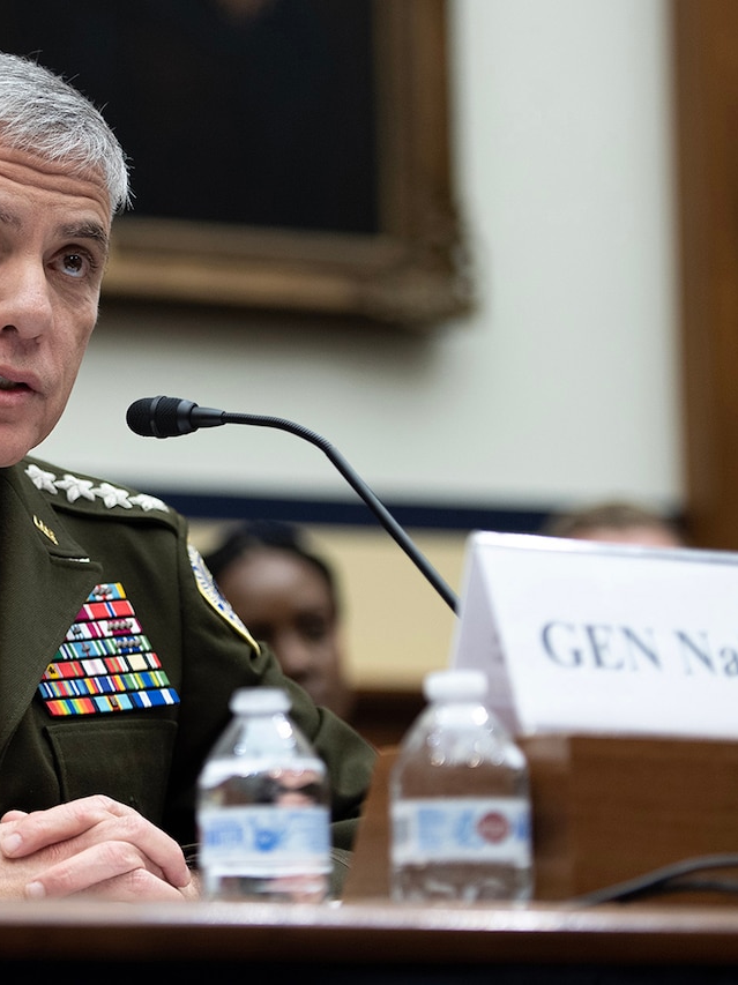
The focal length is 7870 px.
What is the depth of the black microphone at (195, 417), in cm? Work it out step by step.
Edge pixels: (127, 410), (457, 598)
Real size across the view ≈ 22.6 cm
Apparent size = √((457 - 127)² + (598 - 410)²) = 380 px
Depth = focal length × real size / apparent size = 7870 × 22.6 / 380 = 468.1 cm
